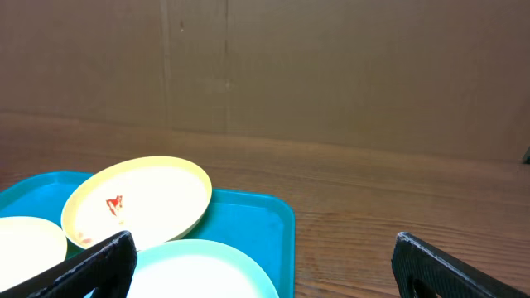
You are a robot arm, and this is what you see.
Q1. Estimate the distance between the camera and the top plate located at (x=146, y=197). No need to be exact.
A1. roughly 39 cm

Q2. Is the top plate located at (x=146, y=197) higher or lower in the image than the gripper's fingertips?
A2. higher

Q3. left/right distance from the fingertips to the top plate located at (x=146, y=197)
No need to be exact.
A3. 17 cm to the left

